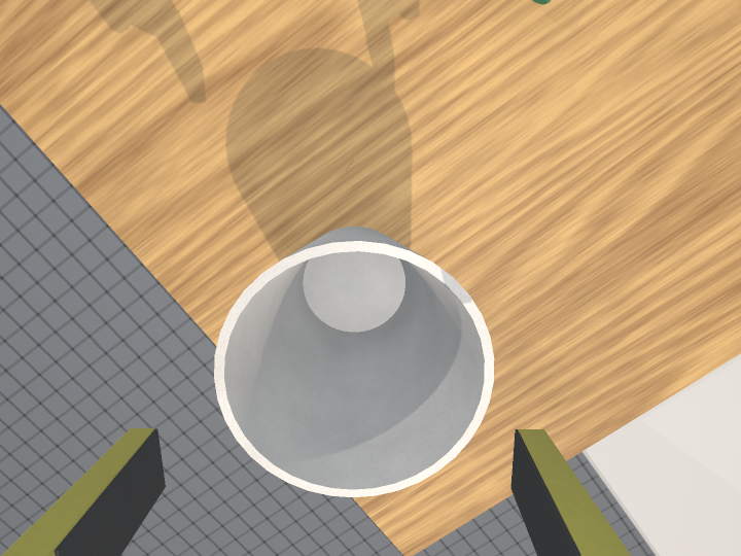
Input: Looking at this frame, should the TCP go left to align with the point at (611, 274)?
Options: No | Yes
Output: No
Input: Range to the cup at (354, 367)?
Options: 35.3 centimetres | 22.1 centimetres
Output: 22.1 centimetres
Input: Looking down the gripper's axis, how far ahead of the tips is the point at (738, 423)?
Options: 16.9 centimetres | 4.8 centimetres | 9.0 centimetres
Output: 16.9 centimetres
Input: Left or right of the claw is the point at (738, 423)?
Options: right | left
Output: right
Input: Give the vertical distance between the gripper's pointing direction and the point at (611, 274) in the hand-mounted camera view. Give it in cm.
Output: 0.2 centimetres up
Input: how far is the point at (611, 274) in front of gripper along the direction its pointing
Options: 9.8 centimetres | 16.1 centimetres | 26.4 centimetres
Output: 16.1 centimetres
